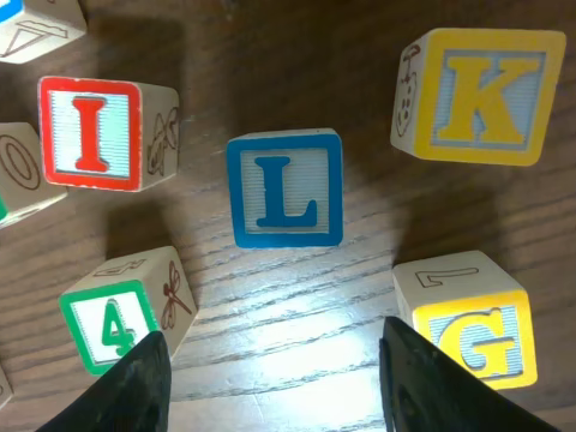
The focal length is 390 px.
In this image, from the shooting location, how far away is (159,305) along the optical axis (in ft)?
0.394

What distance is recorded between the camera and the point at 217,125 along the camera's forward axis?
5.11 inches

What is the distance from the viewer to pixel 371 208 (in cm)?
13.4

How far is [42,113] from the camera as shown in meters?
0.102

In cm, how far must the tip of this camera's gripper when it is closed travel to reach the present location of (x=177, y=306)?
4.9

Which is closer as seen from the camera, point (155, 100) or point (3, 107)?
point (155, 100)

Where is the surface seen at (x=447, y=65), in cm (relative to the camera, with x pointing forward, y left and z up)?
(9.2, -3.7, 3.5)

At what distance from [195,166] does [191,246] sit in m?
0.030

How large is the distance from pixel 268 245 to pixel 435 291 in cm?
5.0

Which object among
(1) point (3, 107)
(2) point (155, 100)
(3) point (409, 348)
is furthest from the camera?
(1) point (3, 107)

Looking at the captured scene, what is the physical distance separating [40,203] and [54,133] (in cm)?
3.3

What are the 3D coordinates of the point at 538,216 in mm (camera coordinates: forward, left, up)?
(131, -81, 0)

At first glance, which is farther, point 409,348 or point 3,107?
point 3,107

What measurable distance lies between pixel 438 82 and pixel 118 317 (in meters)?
0.111

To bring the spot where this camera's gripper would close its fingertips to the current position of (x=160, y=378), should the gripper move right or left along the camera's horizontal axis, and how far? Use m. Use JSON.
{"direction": "left", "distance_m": 0.023}

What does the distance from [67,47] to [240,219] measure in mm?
87

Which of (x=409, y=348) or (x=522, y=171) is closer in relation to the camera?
(x=409, y=348)

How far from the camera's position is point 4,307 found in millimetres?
155

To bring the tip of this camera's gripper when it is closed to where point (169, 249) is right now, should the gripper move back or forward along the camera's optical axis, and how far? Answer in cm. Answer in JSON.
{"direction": "forward", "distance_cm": 4.4}

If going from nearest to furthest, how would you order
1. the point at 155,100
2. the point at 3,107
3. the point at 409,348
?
the point at 409,348, the point at 155,100, the point at 3,107

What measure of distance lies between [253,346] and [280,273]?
0.107 feet

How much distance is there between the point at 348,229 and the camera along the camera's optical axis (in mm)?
136

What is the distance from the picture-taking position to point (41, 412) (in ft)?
0.550

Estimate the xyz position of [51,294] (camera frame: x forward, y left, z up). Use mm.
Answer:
(151, 96, -32)

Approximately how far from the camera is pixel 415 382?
0.247ft

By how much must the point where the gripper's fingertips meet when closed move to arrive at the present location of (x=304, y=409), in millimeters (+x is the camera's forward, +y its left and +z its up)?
(62, -13, -43)

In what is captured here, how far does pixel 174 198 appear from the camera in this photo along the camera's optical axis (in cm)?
13.7
